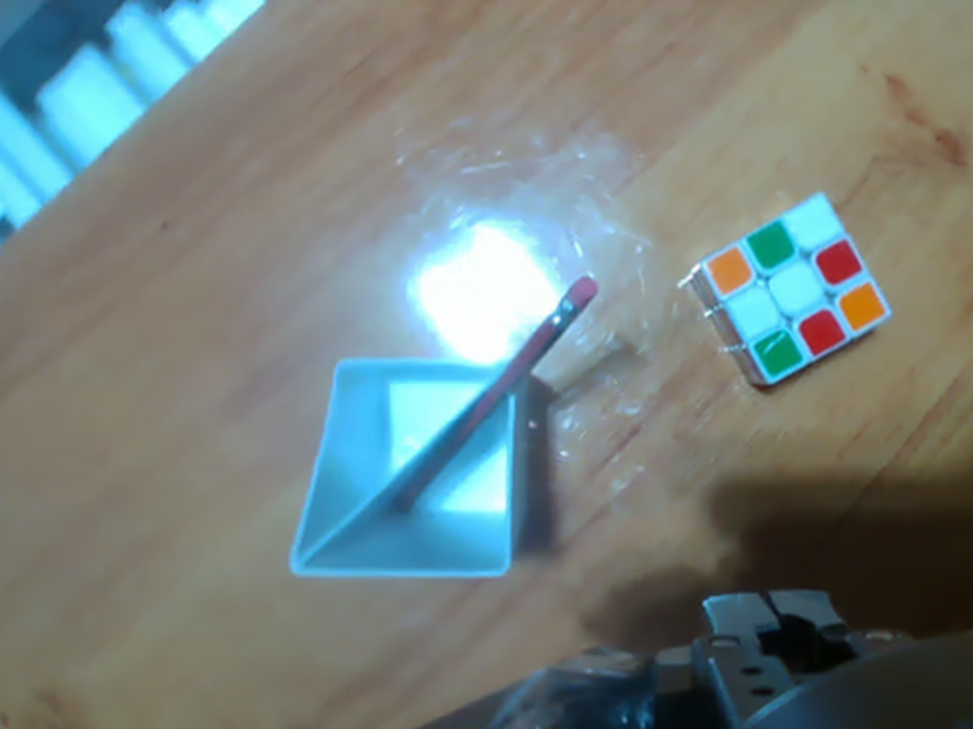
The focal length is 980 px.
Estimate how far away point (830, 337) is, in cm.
38.1
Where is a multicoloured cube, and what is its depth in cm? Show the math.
Position in the image: (786, 287)
Edge pixels: (753, 231), (824, 354)
Apparent span = sqrt((824 - 753)^2 + (354 - 231)^2) = 142 px
Actual span ≈ 5.5 cm
Depth = focal length * actual span / apparent span = 980 * 5.5 / 142 = 38.0 cm
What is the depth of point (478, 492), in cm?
43.3
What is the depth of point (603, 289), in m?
0.437
